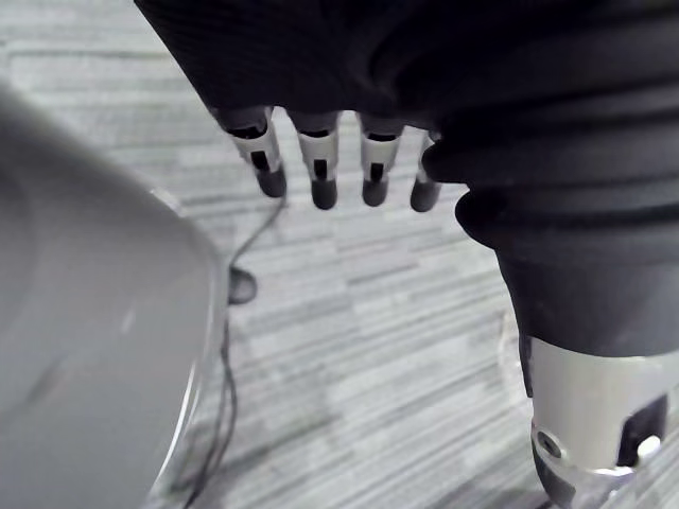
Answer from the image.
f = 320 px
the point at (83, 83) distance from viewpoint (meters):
0.55
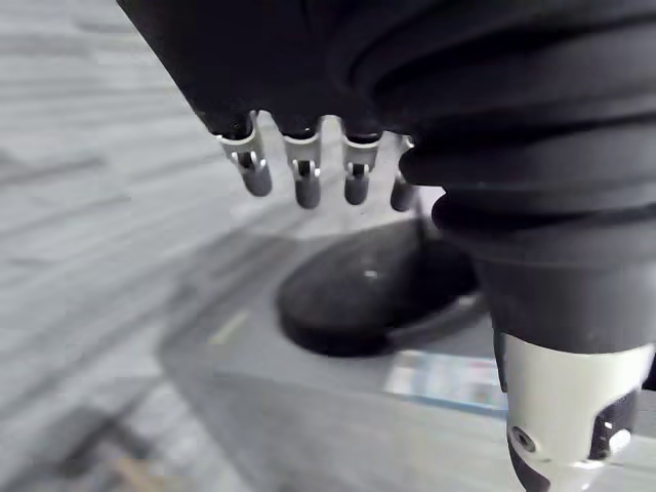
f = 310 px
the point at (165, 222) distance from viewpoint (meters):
0.70
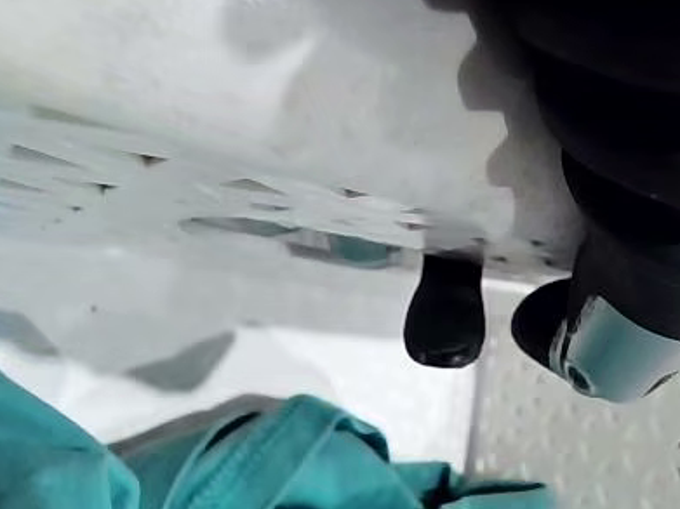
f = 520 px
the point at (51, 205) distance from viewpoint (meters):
0.11
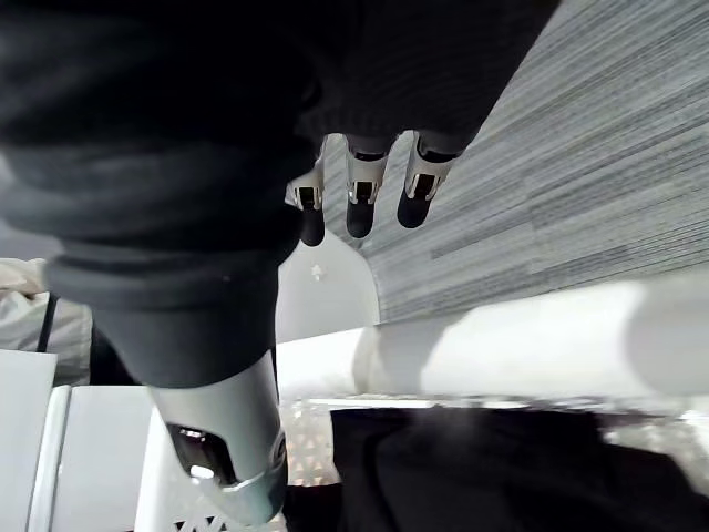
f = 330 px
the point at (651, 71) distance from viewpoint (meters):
0.53
